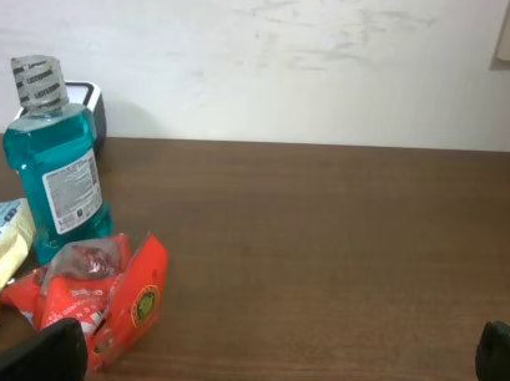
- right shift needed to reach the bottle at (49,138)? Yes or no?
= no
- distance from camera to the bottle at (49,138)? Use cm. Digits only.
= 29.9
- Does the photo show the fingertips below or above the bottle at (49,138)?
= below
